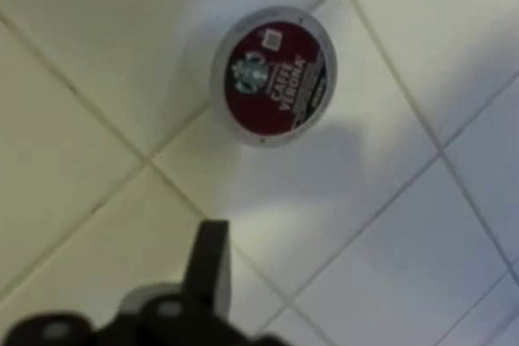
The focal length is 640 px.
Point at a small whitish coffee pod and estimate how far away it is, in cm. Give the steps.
Pixel: (272, 79)
Edges: (223, 121), (324, 29)
Apparent size = sqrt((324 - 223)**2 + (121 - 29)**2) = 137 px
Physical size ~ 4.8 cm
Depth = focal length * physical size / apparent size = 640 * 4.8 / 137 = 22.4 cm
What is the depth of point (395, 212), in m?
0.337
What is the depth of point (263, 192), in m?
0.294
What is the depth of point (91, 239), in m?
0.263
